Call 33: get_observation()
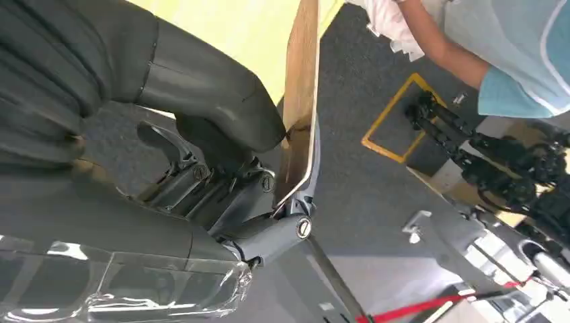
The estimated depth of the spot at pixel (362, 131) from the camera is 2.0 m.
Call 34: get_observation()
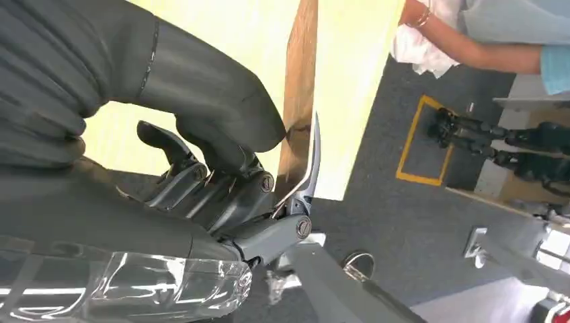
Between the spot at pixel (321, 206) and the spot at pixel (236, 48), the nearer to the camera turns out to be the spot at pixel (236, 48).
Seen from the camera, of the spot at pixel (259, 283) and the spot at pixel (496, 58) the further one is the spot at pixel (259, 283).
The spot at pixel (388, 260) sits 2.1 m from the camera.
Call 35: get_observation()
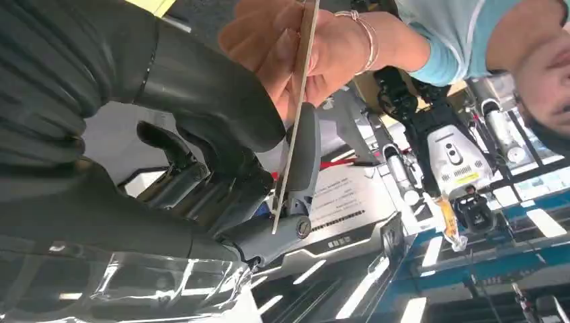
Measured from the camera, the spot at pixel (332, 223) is 7.6 m away.
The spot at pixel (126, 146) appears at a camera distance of 2.6 m.
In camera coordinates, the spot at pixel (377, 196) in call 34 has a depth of 1.9 m.
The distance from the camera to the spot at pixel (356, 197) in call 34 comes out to 1.8 m.
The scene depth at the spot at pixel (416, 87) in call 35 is 1.8 m.
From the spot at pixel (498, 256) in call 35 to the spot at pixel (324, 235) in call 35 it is 4.6 m.
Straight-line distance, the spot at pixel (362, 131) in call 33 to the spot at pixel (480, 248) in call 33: 4.2 m.
